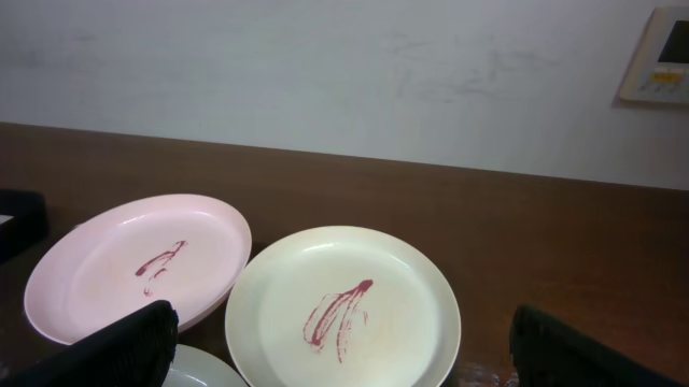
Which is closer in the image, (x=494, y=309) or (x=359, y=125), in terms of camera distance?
(x=494, y=309)

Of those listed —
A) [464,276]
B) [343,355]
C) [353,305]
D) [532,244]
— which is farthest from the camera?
[532,244]

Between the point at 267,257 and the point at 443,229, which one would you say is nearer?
the point at 267,257

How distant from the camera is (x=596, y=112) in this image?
1.816 ft

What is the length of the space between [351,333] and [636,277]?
1.098ft

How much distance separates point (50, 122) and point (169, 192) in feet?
1.335

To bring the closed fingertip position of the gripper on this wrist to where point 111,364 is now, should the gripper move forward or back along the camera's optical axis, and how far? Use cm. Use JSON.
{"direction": "back", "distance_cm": 2.5}

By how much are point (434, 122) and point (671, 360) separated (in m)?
0.415

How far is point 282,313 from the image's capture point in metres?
0.296

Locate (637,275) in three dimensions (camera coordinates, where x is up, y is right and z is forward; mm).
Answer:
(-94, 332, 387)

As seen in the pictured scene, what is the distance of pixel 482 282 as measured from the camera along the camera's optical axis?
364mm

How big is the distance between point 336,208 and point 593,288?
1.006 ft

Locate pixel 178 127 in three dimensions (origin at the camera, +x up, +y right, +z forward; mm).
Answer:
(122, -306, 653)

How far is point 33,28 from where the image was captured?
1.962 feet

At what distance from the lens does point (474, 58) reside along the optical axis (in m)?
0.540

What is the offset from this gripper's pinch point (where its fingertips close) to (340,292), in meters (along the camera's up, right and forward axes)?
(-0.057, 0.000, 0.224)

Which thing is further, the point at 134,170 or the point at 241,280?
the point at 134,170

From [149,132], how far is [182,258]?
1.389 ft

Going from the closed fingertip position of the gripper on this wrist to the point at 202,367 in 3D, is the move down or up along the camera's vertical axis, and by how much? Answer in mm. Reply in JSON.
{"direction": "down", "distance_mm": 87}

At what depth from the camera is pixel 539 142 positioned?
587mm

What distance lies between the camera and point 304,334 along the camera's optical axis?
282 millimetres

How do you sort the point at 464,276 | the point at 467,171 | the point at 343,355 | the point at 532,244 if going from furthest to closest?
the point at 467,171, the point at 532,244, the point at 464,276, the point at 343,355

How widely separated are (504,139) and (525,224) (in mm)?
183

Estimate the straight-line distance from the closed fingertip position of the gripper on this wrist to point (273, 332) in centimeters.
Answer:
21.0

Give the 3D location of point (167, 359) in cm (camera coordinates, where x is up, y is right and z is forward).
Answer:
(-4.4, -4.5, 9.1)

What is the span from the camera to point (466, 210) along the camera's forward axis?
493mm

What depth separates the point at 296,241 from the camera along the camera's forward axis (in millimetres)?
353
